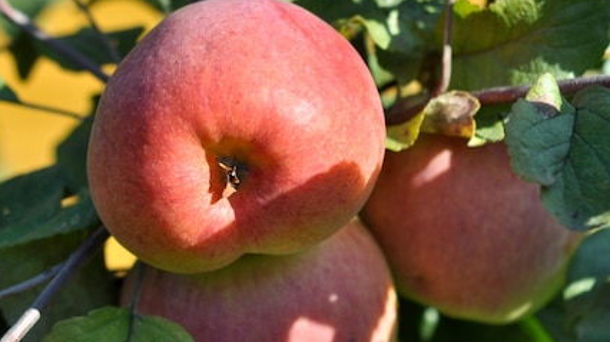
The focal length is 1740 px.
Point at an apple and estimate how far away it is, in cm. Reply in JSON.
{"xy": [234, 136], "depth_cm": 42.2}
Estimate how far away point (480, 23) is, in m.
0.472
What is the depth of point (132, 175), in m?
0.423
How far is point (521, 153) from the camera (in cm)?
40.4
